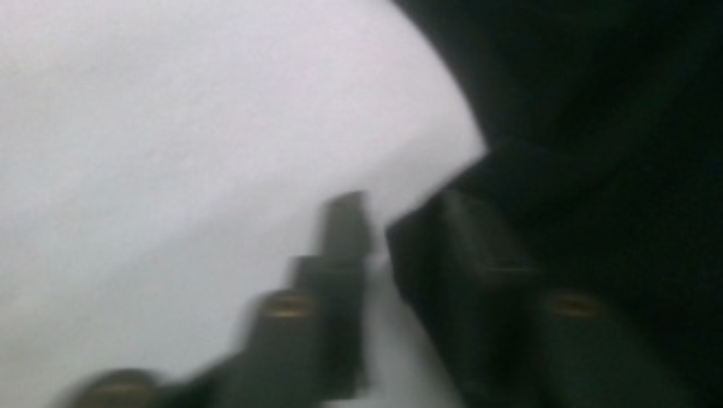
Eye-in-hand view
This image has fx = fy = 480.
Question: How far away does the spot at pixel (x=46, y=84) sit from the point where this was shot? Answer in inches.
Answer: Approximately 5.3in

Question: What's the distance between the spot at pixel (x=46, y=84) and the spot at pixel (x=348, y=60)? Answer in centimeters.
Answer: Approximately 9.2cm

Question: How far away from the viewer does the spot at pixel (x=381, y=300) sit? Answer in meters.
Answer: Approximately 0.122m

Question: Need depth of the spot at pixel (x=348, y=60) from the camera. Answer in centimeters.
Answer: Approximately 16.3cm

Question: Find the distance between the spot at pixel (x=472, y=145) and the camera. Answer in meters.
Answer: Approximately 0.162m

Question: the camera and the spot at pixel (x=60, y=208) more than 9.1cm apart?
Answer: Yep

